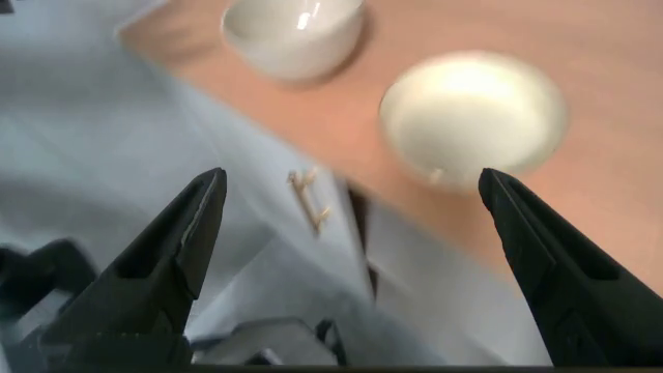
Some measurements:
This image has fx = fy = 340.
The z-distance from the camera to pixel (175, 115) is 67 cm.
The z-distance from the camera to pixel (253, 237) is 107 cm.
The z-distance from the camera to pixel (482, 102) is 30 cm.
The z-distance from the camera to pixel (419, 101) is 30 cm.
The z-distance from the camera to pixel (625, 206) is 23 cm.
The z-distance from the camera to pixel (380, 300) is 85 cm.
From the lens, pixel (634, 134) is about 26 cm away.
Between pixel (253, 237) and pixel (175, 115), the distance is 50 cm.
